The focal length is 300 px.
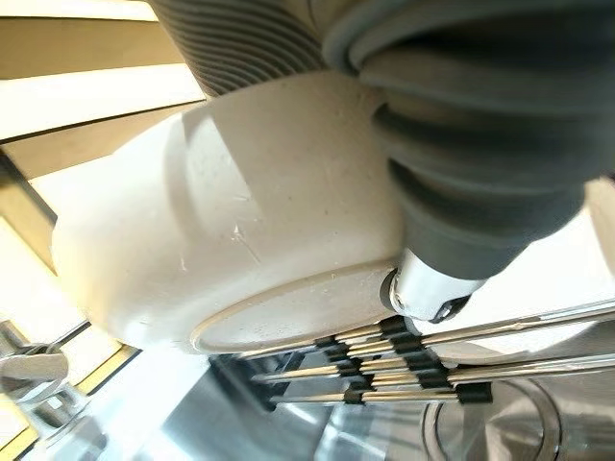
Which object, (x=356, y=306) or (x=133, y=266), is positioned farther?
(x=356, y=306)

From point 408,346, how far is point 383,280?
0.074 m

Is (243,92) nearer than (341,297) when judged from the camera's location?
Yes

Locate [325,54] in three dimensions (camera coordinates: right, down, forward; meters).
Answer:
(0.002, -0.042, 0.067)

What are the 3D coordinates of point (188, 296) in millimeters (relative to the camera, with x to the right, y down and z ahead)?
(-39, 15, 94)

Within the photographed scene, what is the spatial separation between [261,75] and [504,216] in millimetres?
44

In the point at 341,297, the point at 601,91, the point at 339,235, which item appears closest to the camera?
the point at 601,91

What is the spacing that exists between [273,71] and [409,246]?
4.1 cm

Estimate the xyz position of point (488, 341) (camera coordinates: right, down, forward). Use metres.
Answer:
(0.119, 0.065, 0.208)

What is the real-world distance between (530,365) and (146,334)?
175 millimetres

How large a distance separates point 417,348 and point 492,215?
0.112m

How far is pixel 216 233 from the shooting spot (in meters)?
0.054

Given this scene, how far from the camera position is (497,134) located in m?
0.061

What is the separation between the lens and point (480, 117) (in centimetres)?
6.4

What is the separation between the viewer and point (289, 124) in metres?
0.051

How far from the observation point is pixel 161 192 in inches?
2.13

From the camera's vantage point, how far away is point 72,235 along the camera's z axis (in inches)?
2.39

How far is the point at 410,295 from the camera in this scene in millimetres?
80

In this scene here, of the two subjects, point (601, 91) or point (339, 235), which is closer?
point (601, 91)

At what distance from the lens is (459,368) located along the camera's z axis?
0.147m

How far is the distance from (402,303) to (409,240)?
0.031 metres

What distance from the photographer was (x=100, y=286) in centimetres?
6.5

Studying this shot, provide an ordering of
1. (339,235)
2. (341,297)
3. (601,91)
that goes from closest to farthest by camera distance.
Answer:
(601,91), (339,235), (341,297)
